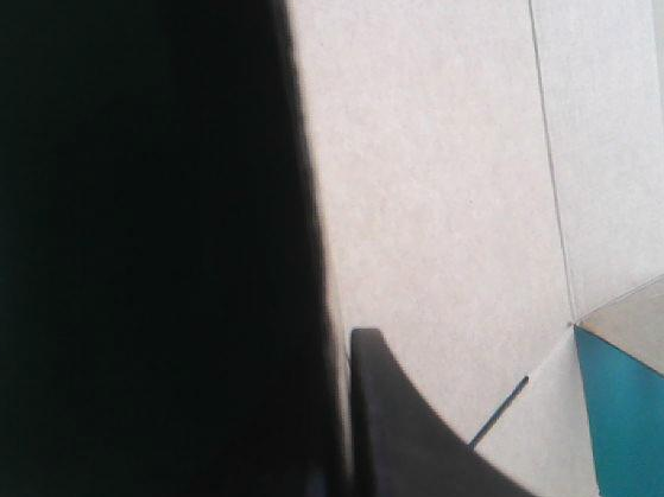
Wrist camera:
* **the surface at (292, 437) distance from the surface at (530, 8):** 264 millimeters
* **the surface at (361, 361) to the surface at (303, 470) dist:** 31 millimeters
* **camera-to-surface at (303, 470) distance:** 72 millimeters
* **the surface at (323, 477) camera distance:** 71 millimeters
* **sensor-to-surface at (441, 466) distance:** 72 millimeters
